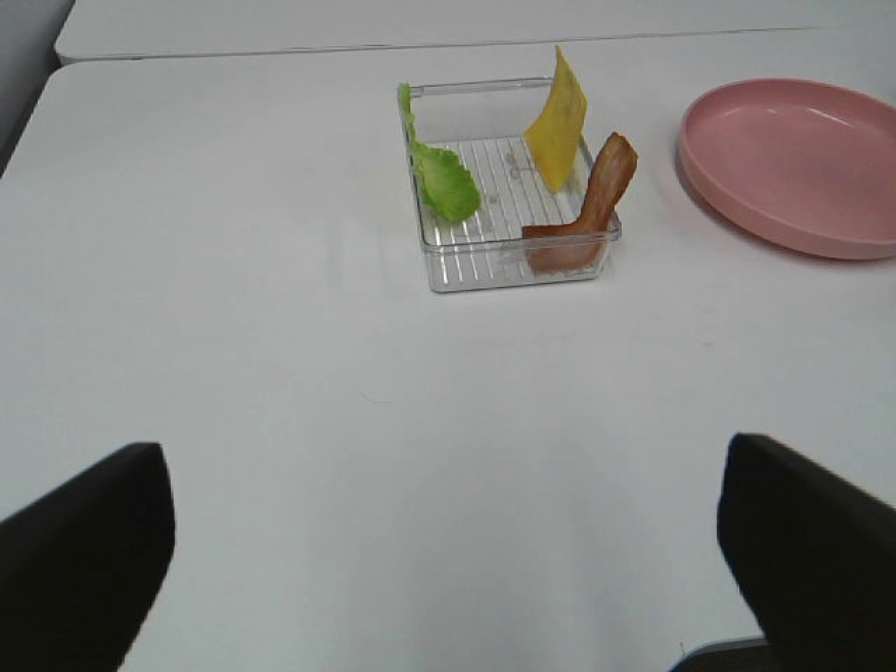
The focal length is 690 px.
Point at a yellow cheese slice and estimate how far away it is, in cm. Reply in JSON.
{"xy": [552, 139], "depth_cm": 55.3}
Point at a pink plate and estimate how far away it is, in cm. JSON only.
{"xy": [791, 157], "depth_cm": 57.7}
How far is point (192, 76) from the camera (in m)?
0.651
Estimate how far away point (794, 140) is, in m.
0.591
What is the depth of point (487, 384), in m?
0.430
